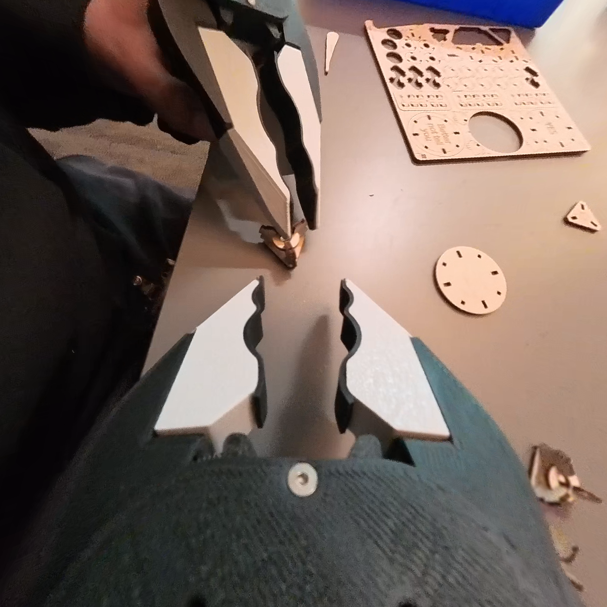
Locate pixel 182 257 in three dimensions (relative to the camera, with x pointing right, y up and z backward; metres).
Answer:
(-0.080, 0.031, -0.169)

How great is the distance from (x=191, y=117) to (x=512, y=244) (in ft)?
0.799

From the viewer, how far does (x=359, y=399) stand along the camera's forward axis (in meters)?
0.070

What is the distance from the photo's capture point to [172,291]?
161mm

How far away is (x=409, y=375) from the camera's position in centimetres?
7.7

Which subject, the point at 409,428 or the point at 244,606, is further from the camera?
the point at 409,428

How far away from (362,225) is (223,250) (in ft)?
0.340

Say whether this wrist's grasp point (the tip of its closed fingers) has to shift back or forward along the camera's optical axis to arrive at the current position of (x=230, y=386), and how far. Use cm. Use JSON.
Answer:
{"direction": "back", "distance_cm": 8.0}

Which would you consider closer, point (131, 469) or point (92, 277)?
point (131, 469)

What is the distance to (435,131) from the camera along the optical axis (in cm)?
22.9

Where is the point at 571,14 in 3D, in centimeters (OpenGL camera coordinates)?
(34.4, 37.0, -32.6)

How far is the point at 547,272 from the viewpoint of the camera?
19.7 centimetres

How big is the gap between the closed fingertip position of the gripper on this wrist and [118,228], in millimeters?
251

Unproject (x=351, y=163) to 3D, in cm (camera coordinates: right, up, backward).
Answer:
(4.0, 11.6, -21.1)

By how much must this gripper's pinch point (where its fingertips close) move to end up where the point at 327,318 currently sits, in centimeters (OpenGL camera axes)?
(1.6, -2.4, -1.5)

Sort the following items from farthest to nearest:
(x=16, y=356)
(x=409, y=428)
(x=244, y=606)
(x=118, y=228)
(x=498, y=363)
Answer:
(x=118, y=228) → (x=498, y=363) → (x=16, y=356) → (x=409, y=428) → (x=244, y=606)

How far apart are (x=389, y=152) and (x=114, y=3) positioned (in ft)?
0.645

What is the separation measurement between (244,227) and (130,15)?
12.1cm

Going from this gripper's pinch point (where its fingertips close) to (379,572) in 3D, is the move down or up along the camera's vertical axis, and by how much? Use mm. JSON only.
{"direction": "down", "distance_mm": 56}

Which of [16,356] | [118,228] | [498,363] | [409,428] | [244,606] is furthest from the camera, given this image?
[118,228]

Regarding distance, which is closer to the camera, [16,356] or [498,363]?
[16,356]

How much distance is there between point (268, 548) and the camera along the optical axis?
4.1 centimetres

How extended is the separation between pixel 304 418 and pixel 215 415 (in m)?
0.093

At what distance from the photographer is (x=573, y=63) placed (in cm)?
29.2

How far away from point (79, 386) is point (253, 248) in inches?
5.67

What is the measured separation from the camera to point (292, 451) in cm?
14.1

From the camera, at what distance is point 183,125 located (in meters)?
0.151
